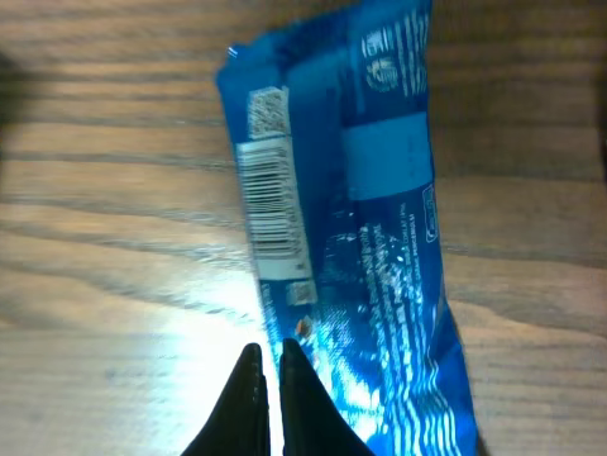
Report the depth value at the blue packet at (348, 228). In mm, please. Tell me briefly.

Depth: 104 mm.

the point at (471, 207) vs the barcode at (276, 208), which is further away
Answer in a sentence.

It's the point at (471, 207).

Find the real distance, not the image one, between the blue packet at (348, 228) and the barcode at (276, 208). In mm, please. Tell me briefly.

19 mm or so.

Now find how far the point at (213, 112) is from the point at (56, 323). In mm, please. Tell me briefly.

~97 mm

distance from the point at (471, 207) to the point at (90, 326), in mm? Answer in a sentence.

I'd say 136 mm.

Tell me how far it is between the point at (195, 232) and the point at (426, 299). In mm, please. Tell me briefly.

About 75 mm apart.

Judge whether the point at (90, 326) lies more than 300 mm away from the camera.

No

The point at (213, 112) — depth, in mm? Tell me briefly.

Estimated at 128 mm.

